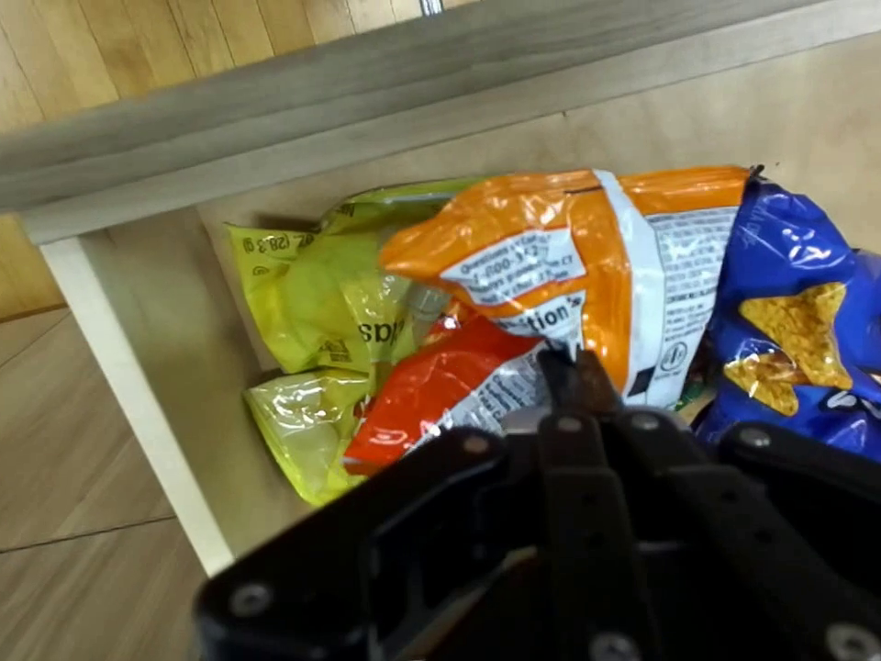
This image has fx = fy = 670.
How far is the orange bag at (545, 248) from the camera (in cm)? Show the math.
Real span ≈ 7.4 cm
Opposite edges: (432, 218), (714, 293)
Apparent span = √((714 - 432)² + (293 - 218)²) = 292 px
Distance = focal length × real span / apparent span = 670 × 7.4 / 292 = 17.0 cm
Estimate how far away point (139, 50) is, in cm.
95.3
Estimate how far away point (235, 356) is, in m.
0.30
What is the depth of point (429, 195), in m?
0.26
